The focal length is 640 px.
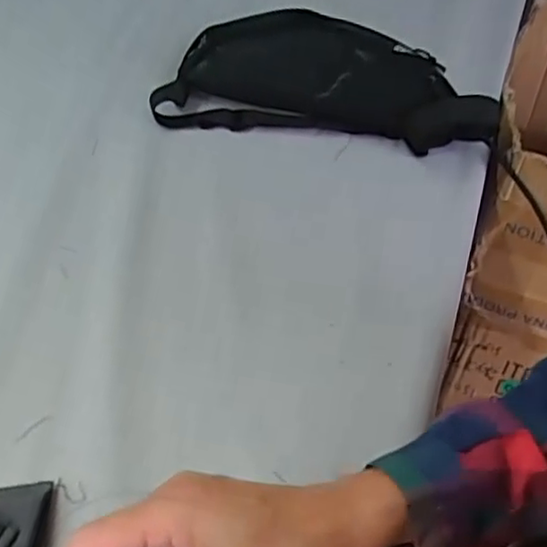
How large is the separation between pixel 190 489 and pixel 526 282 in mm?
515

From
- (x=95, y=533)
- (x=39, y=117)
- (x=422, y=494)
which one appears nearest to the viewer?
(x=95, y=533)

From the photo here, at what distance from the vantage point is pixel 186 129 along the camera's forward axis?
0.63 meters

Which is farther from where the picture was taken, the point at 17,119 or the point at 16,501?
the point at 17,119

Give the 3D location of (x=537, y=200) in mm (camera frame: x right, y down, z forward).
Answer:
(252, -70, 606)

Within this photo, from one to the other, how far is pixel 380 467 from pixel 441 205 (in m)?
0.35

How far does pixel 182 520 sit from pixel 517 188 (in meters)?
0.48

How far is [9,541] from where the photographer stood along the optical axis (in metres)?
0.36

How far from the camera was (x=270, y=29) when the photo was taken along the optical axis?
2.084ft

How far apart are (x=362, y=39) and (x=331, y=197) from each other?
0.16m

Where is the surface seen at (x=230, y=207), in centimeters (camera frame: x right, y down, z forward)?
(-4.0, -6.2, 60.7)

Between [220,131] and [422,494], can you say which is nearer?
[422,494]

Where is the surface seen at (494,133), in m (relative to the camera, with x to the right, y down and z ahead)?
(0.216, -0.137, 0.621)

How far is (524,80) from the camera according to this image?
1072 mm

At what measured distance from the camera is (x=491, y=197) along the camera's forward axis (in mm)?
648

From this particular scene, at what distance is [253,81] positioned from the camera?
0.64 metres

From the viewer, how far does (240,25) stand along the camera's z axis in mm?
658

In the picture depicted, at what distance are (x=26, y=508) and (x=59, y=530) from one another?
24 mm

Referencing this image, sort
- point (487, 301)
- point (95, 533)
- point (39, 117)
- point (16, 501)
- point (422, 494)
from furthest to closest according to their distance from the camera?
point (487, 301) → point (39, 117) → point (16, 501) → point (422, 494) → point (95, 533)

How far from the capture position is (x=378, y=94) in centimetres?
59.9

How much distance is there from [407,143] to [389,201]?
0.213ft

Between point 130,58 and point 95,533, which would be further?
point 130,58

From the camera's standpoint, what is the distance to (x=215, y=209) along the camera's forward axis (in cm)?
61.0
